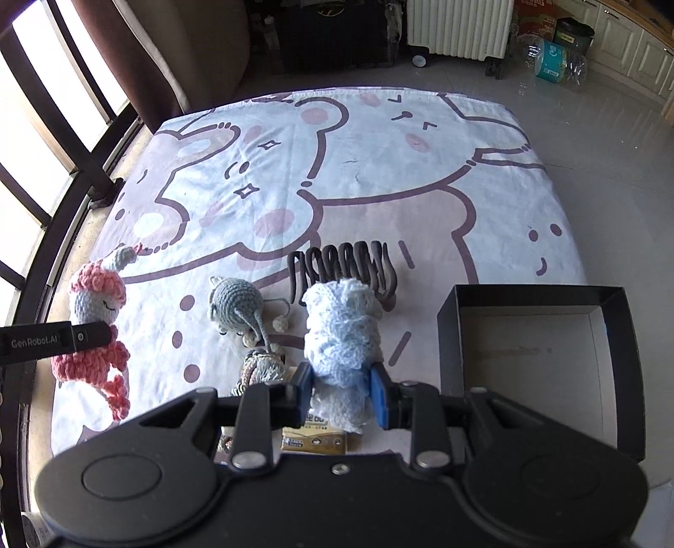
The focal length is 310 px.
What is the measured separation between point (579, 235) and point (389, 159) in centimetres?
43.9

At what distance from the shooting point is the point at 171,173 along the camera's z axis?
409 mm

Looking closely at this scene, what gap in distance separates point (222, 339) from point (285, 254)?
0.110 meters

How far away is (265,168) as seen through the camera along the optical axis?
388 mm

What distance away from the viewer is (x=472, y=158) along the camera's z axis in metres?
0.376

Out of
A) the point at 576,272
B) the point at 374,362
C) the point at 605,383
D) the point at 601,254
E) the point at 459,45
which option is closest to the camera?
the point at 374,362

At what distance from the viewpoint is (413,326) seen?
29.0 centimetres

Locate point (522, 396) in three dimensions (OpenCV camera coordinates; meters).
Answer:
(0.168, 0.093, 0.251)

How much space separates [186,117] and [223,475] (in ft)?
2.035

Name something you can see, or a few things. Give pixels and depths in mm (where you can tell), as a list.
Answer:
- open black box (544, 363): 261 mm
- small yellow packet (314, 441): 230 mm
- pale blue knitted roll (341, 333): 125 mm
- grey crochet mouse (236, 304): 260 mm
- coiled cord (261, 367)

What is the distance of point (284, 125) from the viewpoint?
0.427m

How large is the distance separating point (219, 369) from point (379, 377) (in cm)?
22.3

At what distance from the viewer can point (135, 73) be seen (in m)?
0.362

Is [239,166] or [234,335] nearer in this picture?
[234,335]

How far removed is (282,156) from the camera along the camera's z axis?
0.395 m

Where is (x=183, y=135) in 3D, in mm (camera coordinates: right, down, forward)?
(-280, -282, 446)

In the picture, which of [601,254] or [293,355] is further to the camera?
[601,254]

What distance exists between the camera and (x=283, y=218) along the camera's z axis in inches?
13.77
